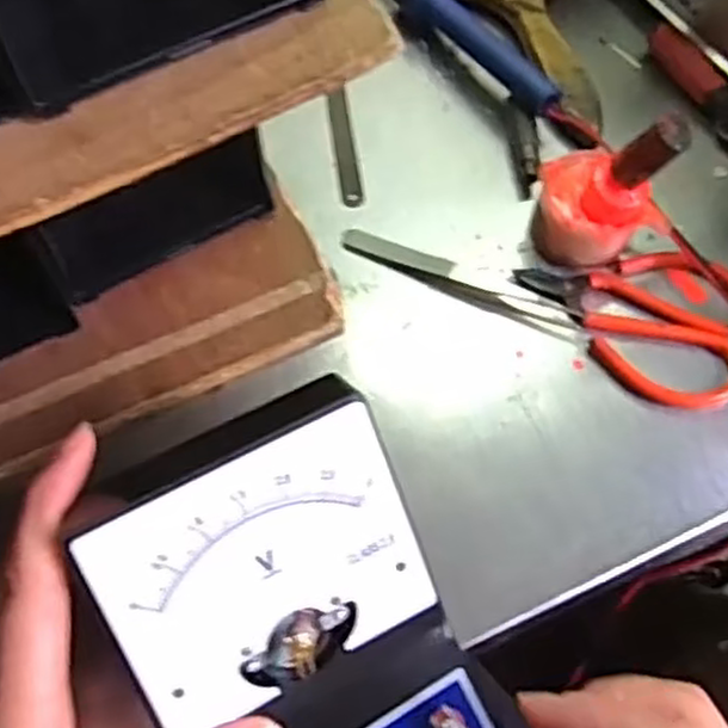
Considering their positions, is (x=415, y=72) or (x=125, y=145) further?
(x=415, y=72)

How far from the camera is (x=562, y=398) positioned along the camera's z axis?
1.205ft

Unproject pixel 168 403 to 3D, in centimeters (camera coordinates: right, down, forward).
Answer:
(-8.0, 1.5, 36.1)

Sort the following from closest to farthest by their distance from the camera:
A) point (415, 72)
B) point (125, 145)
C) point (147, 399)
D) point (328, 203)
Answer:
point (125, 145) < point (147, 399) < point (328, 203) < point (415, 72)

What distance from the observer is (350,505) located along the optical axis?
0.275m

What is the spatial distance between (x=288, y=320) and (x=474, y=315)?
0.084m

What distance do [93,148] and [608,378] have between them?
23.3 cm

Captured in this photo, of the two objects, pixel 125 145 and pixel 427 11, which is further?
pixel 427 11

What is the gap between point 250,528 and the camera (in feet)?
0.872

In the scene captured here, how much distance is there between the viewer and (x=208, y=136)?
0.248m

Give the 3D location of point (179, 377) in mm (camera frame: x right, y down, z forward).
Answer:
(-77, 5, 366)

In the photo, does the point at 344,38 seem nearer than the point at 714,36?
Yes

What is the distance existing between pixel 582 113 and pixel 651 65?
6.9cm

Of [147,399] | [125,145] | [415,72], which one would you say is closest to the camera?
[125,145]

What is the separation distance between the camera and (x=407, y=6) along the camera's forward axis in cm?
46.5

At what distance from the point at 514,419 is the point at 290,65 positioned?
17.8 cm

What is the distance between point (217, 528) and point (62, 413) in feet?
0.425

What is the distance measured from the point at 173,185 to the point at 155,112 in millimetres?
195

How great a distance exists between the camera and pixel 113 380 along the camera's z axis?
1.198 ft

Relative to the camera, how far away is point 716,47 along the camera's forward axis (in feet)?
1.475

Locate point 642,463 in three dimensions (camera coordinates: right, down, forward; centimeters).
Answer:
(11.6, 4.1, 35.3)

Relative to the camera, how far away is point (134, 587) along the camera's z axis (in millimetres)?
257

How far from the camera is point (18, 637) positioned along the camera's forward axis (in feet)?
0.822
